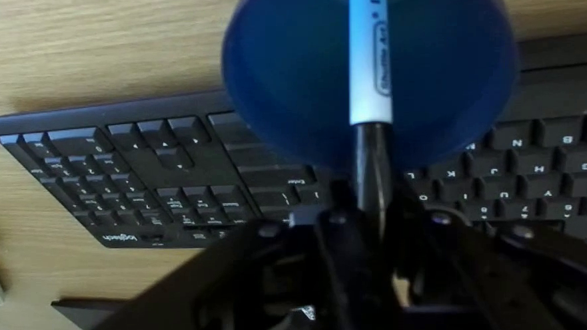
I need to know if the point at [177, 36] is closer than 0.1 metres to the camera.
no
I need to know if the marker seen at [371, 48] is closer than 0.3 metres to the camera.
yes
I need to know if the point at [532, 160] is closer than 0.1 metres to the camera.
no
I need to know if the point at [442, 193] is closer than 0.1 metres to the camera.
no
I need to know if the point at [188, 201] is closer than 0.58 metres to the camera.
yes
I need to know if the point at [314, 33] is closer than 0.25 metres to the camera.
yes
